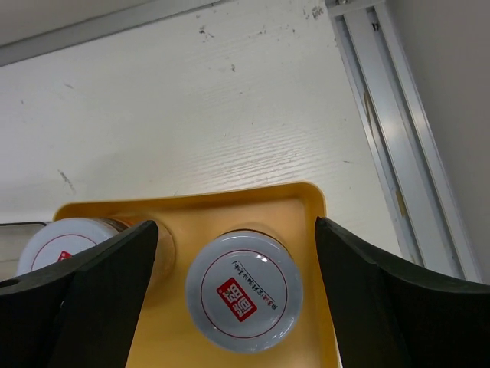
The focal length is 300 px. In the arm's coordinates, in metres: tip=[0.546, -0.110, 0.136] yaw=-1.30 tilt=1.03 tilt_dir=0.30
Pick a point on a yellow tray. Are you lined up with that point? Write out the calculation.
Yellow tray: at (167, 340)
Where the gripper would land, going straight down: (238, 225)
Gap right in the picture: about -0.068 m
Gap up in the picture: about -0.090 m
Picture right, in the arm's axes = (cos(yaw), sin(yaw)) = (cos(-1.30), sin(-1.30)) = (0.267, -0.964)
Picture up, in the arm's axes = (-sin(yaw), cos(yaw)) = (0.964, 0.267)
Move = gap right * picture right + gap up * picture up = -0.068 * (0.267, -0.964) + (-0.090) * (0.964, 0.267) = (-0.105, 0.042) m
Target = tip + move = (0.546, -0.110) + (-0.105, 0.042) = (0.441, -0.068) m
Length of the move = sqrt((-0.105)^2 + 0.042^2) = 0.113 m
Lined up (within 0.02 m)? 0.113 >= 0.02, so no
